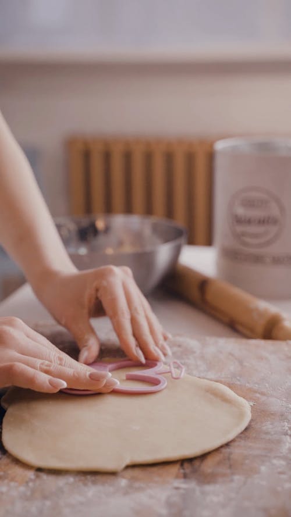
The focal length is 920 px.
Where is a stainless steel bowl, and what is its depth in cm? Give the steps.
Position in the image: (124, 244)
Opposite edges: (59, 234), (179, 252)
Apparent size = √((179 − 59)² + (252 − 234)²) = 121 px
Physical size ≈ 20.5 cm
Distance = focal length × physical size / apparent size = 920 × 20.5 / 121 = 155.9 cm
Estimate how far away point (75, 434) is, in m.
0.997
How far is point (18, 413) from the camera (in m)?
1.038
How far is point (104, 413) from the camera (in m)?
1.033
